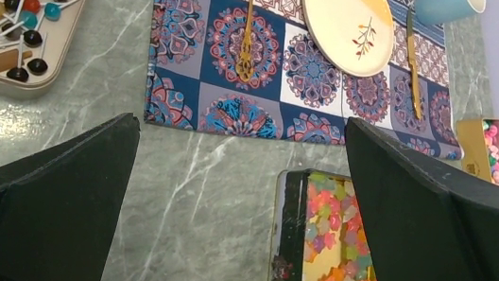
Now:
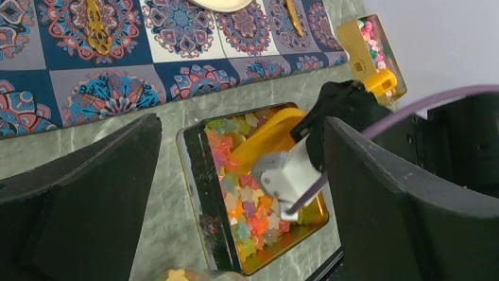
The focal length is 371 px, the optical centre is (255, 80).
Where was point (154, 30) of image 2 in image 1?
[288, 73]
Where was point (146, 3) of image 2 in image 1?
[289, 48]
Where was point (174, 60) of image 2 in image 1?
[297, 104]
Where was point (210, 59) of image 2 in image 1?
[328, 113]
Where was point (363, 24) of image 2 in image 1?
[487, 126]
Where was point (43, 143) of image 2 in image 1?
[177, 138]
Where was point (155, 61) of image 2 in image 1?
[282, 100]
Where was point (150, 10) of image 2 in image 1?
[290, 56]
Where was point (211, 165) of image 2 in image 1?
[302, 212]
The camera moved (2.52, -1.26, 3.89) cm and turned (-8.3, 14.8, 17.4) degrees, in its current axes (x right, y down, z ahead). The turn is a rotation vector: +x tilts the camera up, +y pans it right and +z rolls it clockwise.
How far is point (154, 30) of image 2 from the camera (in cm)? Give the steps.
Same point in image 1: (288, 73)
Lens distortion: small
Corrected for the turn = (288, 73) rotated by (8.3, -14.8, -17.4) degrees = (181, 24)
Parallax in x = 181 − 154 = 27 px
Pixels from centre = 181 − 255 = -74 px
Depth = (focal length × move right − pixels from centre × move ahead) ÷ parallax = (371 × 2.52 − (-74) × 3.89) ÷ 27 = (934.92 − (-287.86)) ÷ 27 = 1222.78 ÷ 27 = 45.3 cm
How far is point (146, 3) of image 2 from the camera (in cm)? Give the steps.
Same point in image 1: (289, 48)
Lens distortion: small
Corrected for the turn = (289, 48) rotated by (8.3, -14.8, -17.4) degrees = (173, -2)
Parallax in x = 173 − 146 = 27 px
Pixels from centre = 173 − 255 = -82 px
Depth = (focal length × move right − pixels from centre × move ahead) ÷ parallax = (371 × 2.52 − (-82) × 3.89) ÷ 27 = (934.92 − (-318.98)) ÷ 27 = 1253.9 ÷ 27 = 46.4 cm
